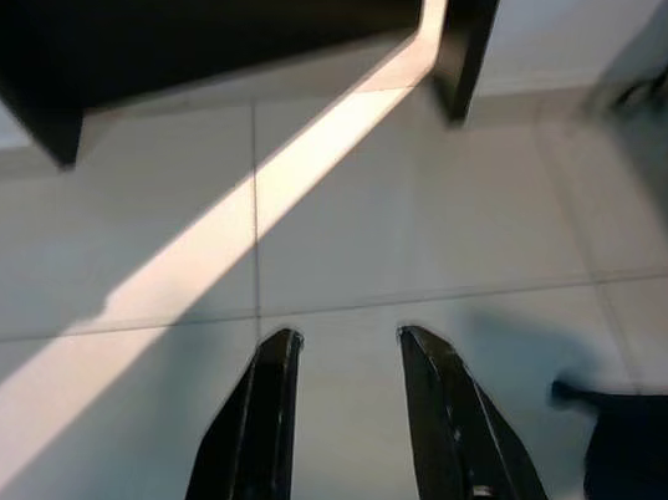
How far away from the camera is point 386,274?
873mm

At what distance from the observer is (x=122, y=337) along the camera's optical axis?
2.747 ft

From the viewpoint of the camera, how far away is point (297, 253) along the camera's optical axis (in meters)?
0.890

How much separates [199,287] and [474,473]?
0.840 metres

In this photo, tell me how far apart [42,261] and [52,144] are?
0.750 feet

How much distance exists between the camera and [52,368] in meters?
0.821

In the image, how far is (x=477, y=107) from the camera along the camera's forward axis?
3.100ft

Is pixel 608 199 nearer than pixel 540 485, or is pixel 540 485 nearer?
pixel 540 485

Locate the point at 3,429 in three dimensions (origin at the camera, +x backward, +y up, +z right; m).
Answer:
(-0.785, -0.288, -0.531)

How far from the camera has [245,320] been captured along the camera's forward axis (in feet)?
2.750

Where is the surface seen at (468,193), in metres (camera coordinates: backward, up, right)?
(-0.943, 0.105, 0.249)

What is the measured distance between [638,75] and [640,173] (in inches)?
7.18

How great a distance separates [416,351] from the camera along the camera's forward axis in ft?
0.332

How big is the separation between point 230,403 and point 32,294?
957 mm

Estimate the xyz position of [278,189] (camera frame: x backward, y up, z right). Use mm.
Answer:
(-949, 114, -107)

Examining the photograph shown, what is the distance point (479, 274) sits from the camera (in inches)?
34.29

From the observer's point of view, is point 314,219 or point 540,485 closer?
point 540,485

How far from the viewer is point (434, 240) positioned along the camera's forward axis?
902 millimetres

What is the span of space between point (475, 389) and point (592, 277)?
896 millimetres

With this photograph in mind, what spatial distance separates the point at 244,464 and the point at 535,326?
2.768 feet
